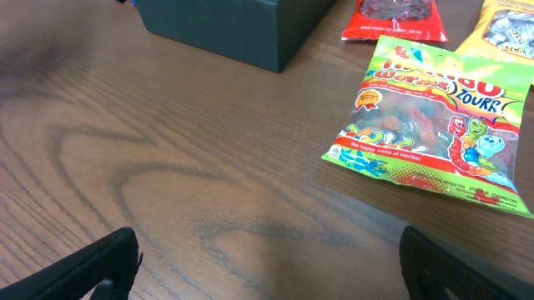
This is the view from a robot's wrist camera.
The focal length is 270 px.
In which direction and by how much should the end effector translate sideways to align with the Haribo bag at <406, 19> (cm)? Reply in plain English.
The off-center distance of the Haribo bag at <406, 19> from the gripper centerline is 15.8 cm right.
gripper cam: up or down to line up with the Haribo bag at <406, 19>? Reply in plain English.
For the jaws to point directly at the Haribo bag at <406, 19>, the camera frame direction is up.
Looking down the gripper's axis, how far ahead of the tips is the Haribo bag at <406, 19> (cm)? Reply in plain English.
Projected onto the approach axis, the distance from the fingertips to the Haribo bag at <406, 19> comes to 26.4 cm.
